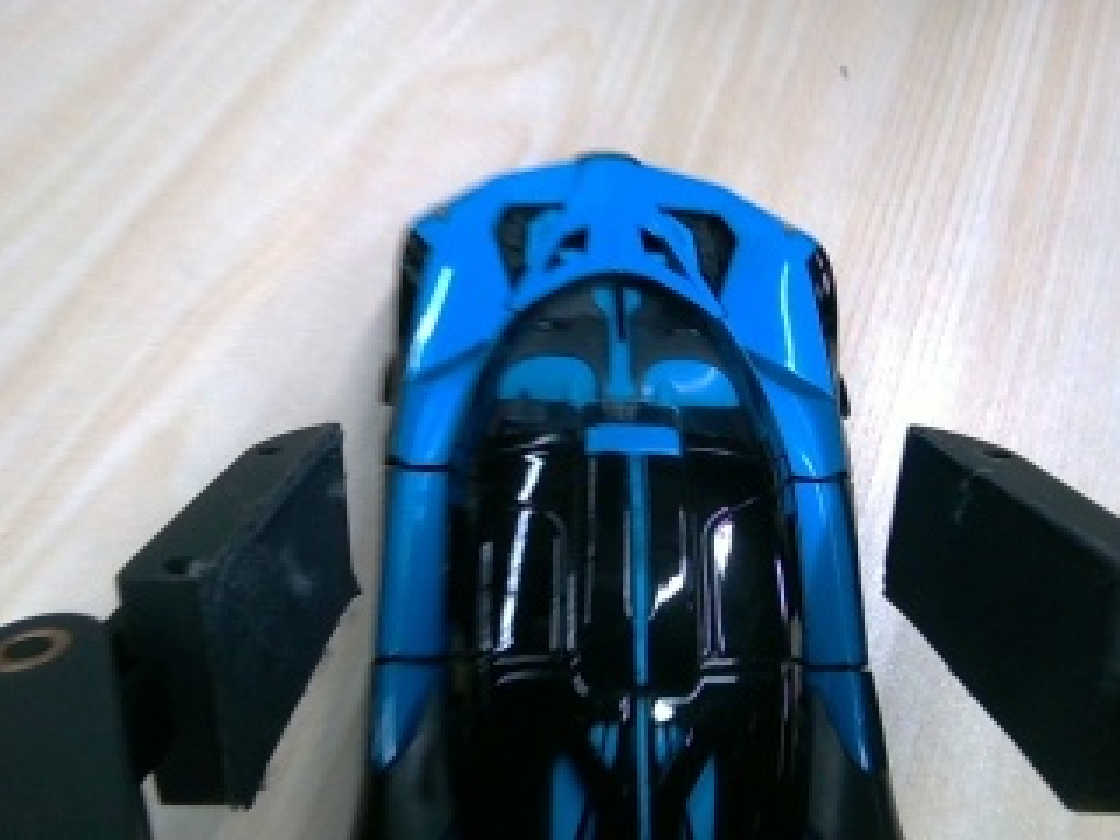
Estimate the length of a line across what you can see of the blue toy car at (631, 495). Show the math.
Actual span ~ 5.4 cm
Endpoints: (390, 498), (848, 494)
Apparent span = sqrt((848 - 390)**2 + (498 - 494)**2) = 458 px
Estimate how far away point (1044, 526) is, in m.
0.07
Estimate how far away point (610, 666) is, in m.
0.07
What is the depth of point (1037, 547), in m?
0.07
